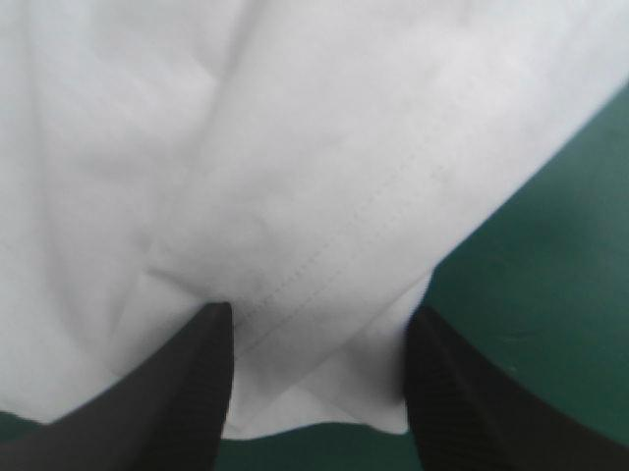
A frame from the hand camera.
How far are you from the white cloth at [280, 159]? Measure from the fingertips. -> The distance separating the white cloth from the fingertips is 4.8 cm.
